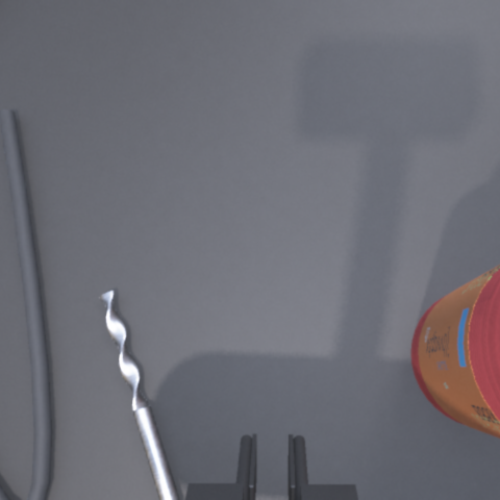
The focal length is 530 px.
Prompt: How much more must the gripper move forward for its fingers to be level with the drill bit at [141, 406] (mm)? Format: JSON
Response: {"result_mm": 35}

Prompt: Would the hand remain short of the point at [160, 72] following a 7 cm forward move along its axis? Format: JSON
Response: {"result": true}

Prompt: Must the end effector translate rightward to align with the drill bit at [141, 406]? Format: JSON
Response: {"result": false}

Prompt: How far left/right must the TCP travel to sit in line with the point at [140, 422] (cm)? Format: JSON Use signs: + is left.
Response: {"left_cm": 4.8}

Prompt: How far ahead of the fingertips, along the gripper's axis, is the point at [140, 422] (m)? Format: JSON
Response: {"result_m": 0.031}

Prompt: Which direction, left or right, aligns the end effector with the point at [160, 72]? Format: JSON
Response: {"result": "left"}

